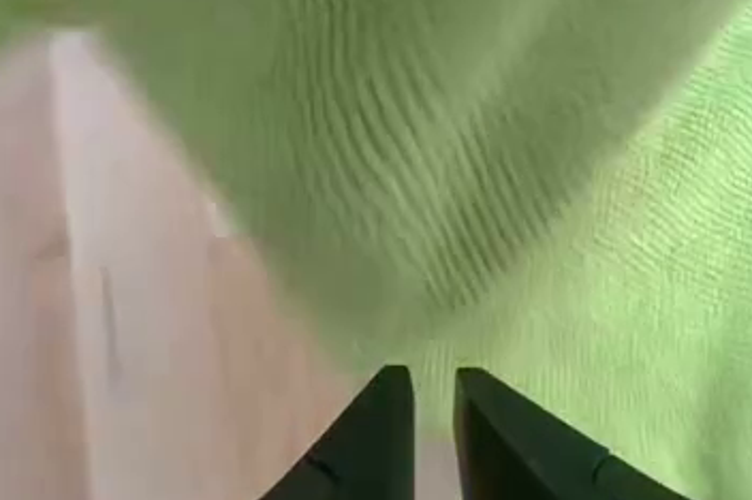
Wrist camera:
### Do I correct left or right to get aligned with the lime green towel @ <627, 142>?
Pretty sure it's right.

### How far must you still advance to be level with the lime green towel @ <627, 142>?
37 mm forward.

